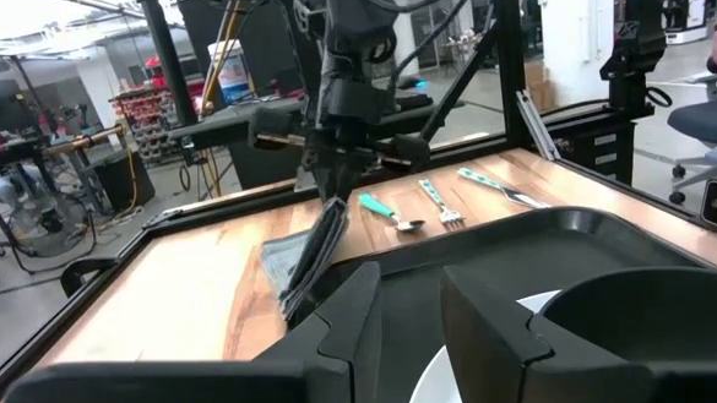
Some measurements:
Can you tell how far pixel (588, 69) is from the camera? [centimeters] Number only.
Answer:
334.0
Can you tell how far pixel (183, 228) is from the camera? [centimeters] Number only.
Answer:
73.1
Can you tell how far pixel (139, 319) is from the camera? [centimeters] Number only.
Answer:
47.9
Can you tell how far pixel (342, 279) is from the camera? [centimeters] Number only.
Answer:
43.6
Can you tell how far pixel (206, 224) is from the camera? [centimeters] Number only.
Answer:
72.6
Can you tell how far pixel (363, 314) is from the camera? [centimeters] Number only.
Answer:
7.4
